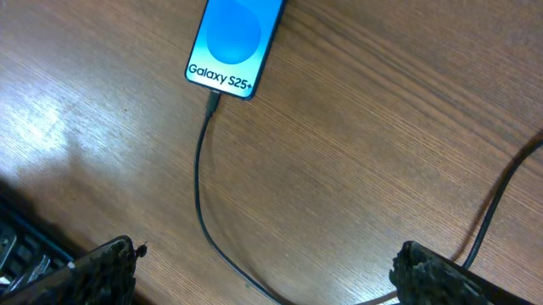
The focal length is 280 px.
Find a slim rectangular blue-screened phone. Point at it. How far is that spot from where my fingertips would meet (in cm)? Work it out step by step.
Where the fingertips would meet: at (268, 252), depth ~ 9.5 cm
Slim rectangular blue-screened phone: at (240, 21), depth ~ 26.3 cm
Ahead = object depth - fingertip depth = 26.3 - 9.5 = 16.8 cm
Right of the fingertips ~ -2.7 cm
Down from the fingertips ~ -16.0 cm
Total distance = sqrt(ahead**2 + right**2 + down**2) = sqrt(16.8**2 + (-2.7)**2 + (-16.0)**2) = 23.4 cm
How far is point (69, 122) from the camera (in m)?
0.31
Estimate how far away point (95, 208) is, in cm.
30.5
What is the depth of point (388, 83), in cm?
25.0
